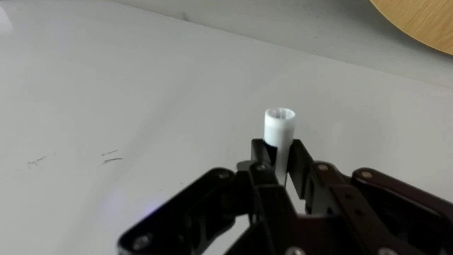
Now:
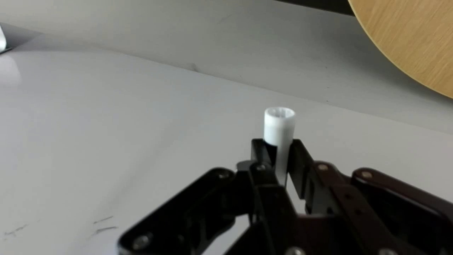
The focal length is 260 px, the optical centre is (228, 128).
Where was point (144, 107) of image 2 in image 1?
[138, 56]
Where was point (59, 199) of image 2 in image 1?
[69, 137]
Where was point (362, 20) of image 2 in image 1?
out of view
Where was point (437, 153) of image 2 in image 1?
[406, 99]
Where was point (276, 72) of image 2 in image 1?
[266, 21]
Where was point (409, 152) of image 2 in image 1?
[381, 98]
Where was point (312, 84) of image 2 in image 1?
[301, 34]
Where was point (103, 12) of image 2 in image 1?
out of view
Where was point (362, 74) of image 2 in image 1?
[352, 23]
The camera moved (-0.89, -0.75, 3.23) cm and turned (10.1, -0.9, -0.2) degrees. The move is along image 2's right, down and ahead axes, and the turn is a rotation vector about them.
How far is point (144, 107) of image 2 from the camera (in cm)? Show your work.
In image 1: (138, 56)
Lens distortion: small
With the camera's turn undone = (138, 56) rotated by (-10.1, 0.9, 0.2) degrees = (146, 103)
Parallax in y = 103 - 107 = -4 px, too small to triangulate
Depth by eye ≈ 33.5 cm
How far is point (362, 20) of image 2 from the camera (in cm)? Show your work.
In image 1: out of view, so can't triangulate
Depth by eye ≈ 42.7 cm
